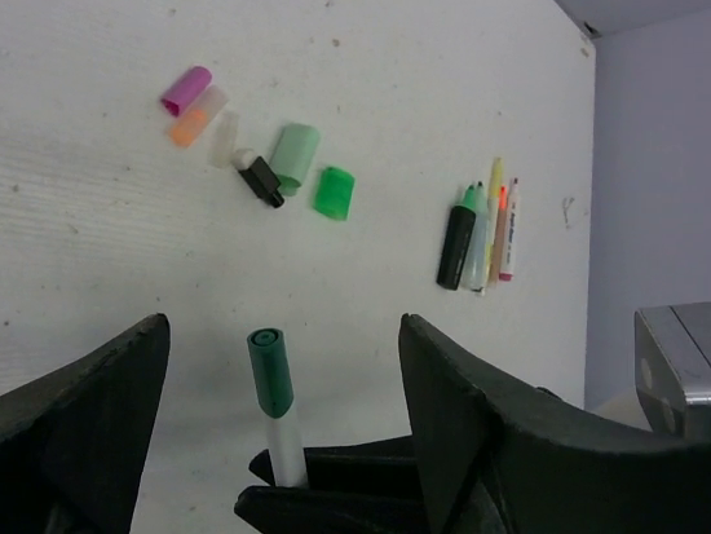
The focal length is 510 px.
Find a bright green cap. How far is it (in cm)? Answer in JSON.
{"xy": [265, 343], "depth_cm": 16.4}
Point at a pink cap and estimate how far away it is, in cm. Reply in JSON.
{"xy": [194, 82], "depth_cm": 27.1}
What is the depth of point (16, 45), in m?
0.22
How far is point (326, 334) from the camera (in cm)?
35.2
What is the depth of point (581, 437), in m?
0.06
